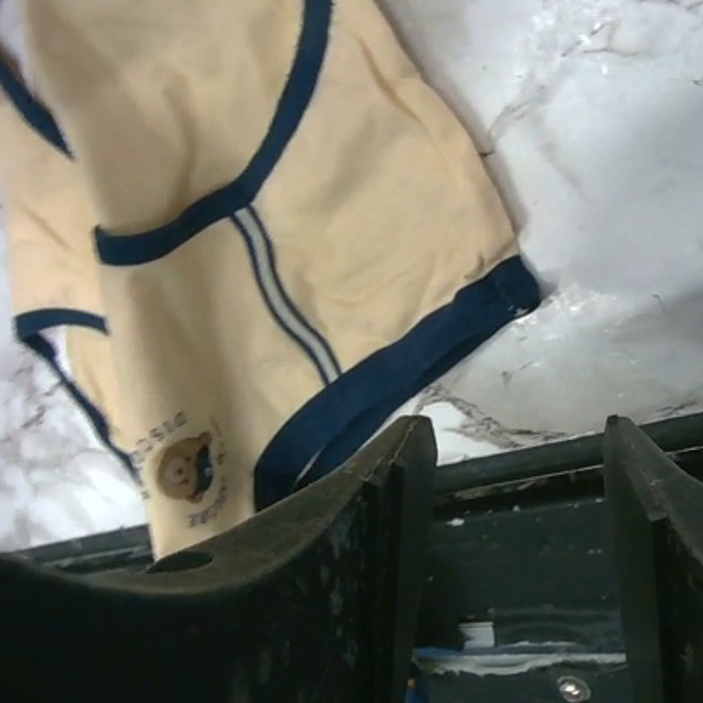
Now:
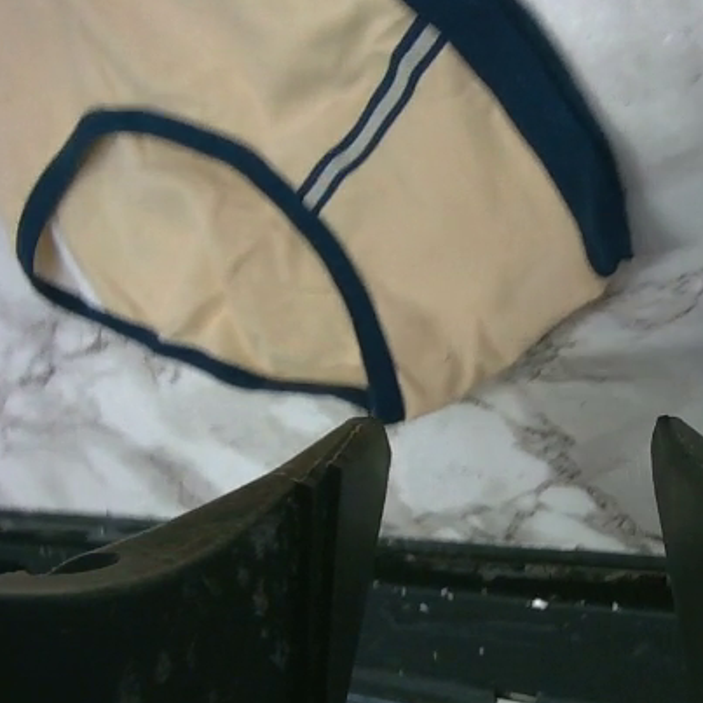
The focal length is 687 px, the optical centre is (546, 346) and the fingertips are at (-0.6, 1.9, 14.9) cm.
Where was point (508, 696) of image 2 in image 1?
[467, 619]
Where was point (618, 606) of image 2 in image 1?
[519, 507]
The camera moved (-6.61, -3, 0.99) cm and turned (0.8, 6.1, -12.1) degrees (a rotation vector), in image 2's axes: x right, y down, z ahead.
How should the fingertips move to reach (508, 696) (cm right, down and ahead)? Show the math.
Match in image 1: (467, 619)
Lens distortion: small
With the camera's turn undone = (467, 619) rotated by (-0.8, -6.1, 12.1) degrees = (333, 605)
Disparity in x = 333 − 508 = -175 px
Pixels from centre = 333 − 546 = -213 px
Depth = (focal length × move right − pixels from centre × move ahead) ÷ disparity = (687 × (-6.61) − (-213) × 0.99) ÷ (-175) = (-4541.07 − (-210.87)) ÷ (-175) = -4330.2 ÷ (-175) = 24.7 cm
Right of the camera = (x − centre x) × depth ÷ focal length = (508 − 546) × 24.7 ÷ 687 = -1.4 cm
Down from the camera = (y − centre y) × depth ÷ focal length = (696 − 346) × 24.7 ÷ 687 = 12.6 cm
From the fingertips = (right, down, depth) − fingertips = (-1.4, 12.6, 24.7) − (-0.6, 1.9, 14.9) = (-0.8, 10.7, 9.8) cm
Between the fingers? no
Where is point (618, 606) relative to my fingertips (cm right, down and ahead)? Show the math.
Match in image 1: (519, 507)
Lens distortion: small
With the camera's turn undone = (519, 507) rotated by (-0.8, -6.1, 12.1) degrees = (411, 502)
Disparity in x = 411 − 618 = -207 px
Pixels from centre = 411 − 546 = -135 px
Depth = (focal length × move right − pixels from centre × move ahead) ÷ disparity = (687 × (-6.61) − (-135) × 0.99) ÷ (-207) = (-4541.07 − (-133.65)) ÷ (-207) = -4407.42 ÷ (-207) = 21.3 cm
Right of the camera = (x − centre x) × depth ÷ focal length = (618 − 546) × 21.3 ÷ 687 = 2.2 cm
Down from the camera = (y − centre y) × depth ÷ focal length = (606 − 346) × 21.3 ÷ 687 = 8.1 cm
From the fingertips = (right, down, depth) − fingertips = (2.2, 8.1, 21.3) − (-0.6, 1.9, 14.9) = (2.8, 6.2, 6.4) cm
Between the fingers? no
